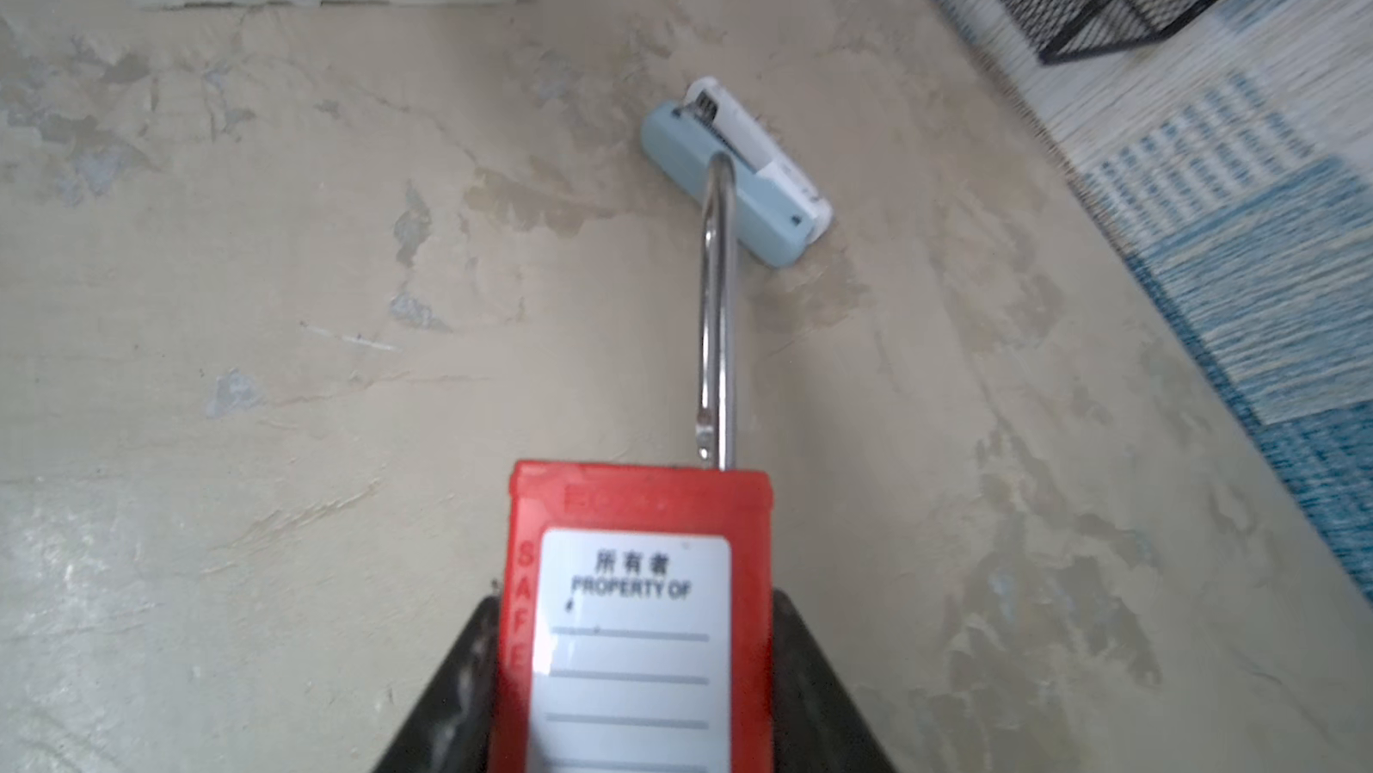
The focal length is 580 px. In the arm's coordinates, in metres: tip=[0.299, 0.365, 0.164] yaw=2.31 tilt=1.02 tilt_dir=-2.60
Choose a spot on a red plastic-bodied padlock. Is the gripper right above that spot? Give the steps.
Red plastic-bodied padlock: at (631, 723)
Spot straight below the gripper: (624, 637)
Offset right in the picture ≈ -0.005 m
Offset up in the picture ≈ -0.009 m
Picture right, in the arm's axes = (cos(yaw), sin(yaw)) = (cos(2.31), sin(2.31)) = (-0.674, 0.739)
Picture up, in the arm's axes = (-sin(yaw), cos(yaw)) = (-0.739, -0.674)
Move = offset right × picture right + offset up × picture up = -0.005 × (-0.674, 0.739) + (-0.009) × (-0.739, -0.674) = (0.010, 0.002) m
New position = tip + move = (0.299, 0.365) + (0.010, 0.002) = (0.309, 0.367) m
Length of the move = √(0.010² + 0.002²) = 0.010 m
Lined up (within 0.02 m)? 0.010 < 0.02, so yes
